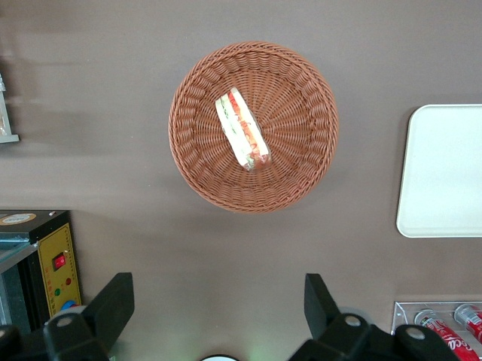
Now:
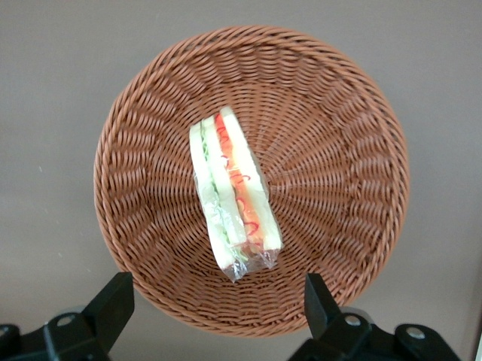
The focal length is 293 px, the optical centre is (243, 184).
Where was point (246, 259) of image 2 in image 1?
[253, 160]
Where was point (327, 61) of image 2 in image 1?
[284, 56]
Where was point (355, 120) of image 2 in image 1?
[306, 85]
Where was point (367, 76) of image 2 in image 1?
[307, 61]
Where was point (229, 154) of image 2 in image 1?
[238, 113]
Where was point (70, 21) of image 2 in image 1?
[138, 48]
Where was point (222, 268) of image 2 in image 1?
[242, 165]
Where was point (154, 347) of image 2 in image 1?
[209, 232]
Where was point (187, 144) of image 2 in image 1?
[215, 111]
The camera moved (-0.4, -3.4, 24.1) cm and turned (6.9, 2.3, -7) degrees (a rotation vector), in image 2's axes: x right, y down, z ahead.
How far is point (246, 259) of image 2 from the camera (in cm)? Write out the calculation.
In image 1: (253, 160)
Lens distortion: small
Without the rotation = (253, 160) rotated by (-6.9, -2.3, 7) degrees = (242, 196)
Shift in y = 196 - 259 = -63 px
Pixels from centre = 196 - 184 = 12 px
Depth = (focal length * move down - pixels from centre * move ahead) / shift = (293 * (-3.4) - 12 * 24.1) / (-63) = (-996.2 - 289.2) / (-63) = -1285.4 / (-63) = 20.4 cm
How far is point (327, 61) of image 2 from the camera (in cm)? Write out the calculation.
In image 1: (284, 56)
Lens distortion: small
Without the rotation = (284, 56) rotated by (-6.9, -2.3, 7) degrees = (283, 101)
Shift in x = 283 - 327 = -44 px
Pixels from centre = 283 - 243 = 40 px
Depth = (focal length * move right - pixels from centre * move ahead) / shift = (293 * (-0.4) - 40 * 24.1) / (-44) = (-117.2 - 964) / (-44) = -1081.2 / (-44) = 24.6 cm
